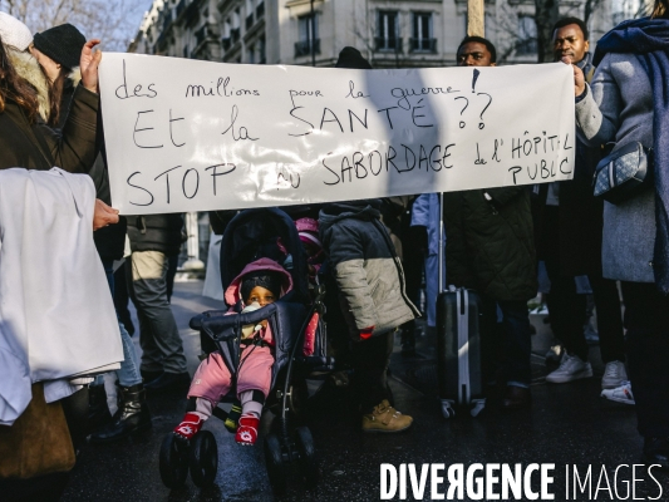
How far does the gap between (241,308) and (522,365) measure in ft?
6.19

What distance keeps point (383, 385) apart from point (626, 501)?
151cm

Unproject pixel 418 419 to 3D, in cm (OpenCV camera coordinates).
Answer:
(49, 98, 442)

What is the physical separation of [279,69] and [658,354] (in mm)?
2079

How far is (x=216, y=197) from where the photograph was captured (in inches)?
126

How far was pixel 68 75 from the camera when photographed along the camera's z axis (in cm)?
383

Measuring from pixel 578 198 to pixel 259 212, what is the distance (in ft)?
7.07

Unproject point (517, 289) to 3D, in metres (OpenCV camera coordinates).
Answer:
(1.09, 0.23, 4.52)

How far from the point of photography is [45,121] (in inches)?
117

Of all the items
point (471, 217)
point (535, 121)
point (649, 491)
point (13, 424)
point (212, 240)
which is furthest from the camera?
point (212, 240)

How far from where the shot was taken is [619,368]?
4.79m

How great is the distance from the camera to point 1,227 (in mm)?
2028

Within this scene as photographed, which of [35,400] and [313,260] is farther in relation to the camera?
[313,260]

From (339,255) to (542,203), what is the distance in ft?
6.81

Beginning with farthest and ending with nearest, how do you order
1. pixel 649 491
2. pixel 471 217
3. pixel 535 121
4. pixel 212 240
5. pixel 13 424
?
pixel 212 240 > pixel 471 217 > pixel 535 121 > pixel 649 491 > pixel 13 424

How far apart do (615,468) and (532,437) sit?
59cm

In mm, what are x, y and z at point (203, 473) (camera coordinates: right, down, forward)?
(-576, 983, 3350)

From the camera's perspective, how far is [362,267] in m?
3.93

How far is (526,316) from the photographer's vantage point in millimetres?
4644

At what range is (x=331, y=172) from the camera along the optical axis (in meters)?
3.40

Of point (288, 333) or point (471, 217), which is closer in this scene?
point (288, 333)

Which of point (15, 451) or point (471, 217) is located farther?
point (471, 217)

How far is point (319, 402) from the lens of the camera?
15.6ft
